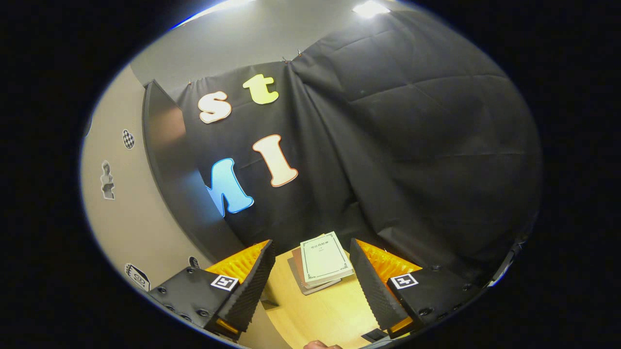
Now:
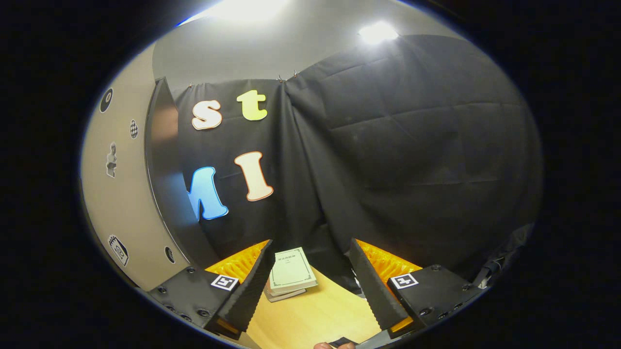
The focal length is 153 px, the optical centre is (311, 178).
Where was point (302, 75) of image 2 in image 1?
[307, 53]
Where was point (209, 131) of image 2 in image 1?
[220, 123]
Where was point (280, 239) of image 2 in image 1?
[309, 224]
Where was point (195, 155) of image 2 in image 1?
[209, 150]
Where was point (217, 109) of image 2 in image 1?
[224, 100]
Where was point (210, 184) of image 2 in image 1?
[231, 176]
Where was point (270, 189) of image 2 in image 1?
[295, 171]
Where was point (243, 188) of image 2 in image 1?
[266, 175]
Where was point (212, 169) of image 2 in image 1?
[231, 160]
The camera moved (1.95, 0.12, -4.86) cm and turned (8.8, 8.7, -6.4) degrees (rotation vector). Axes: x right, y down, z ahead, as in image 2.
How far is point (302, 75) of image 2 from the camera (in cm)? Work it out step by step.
Same point in image 1: (307, 53)
Lens distortion: too large to triangulate
Depth by eye ≈ 85.7 cm
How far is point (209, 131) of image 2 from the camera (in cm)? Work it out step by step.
Same point in image 1: (220, 123)
Lens distortion: too large to triangulate
Depth by eye ≈ 69.9 cm
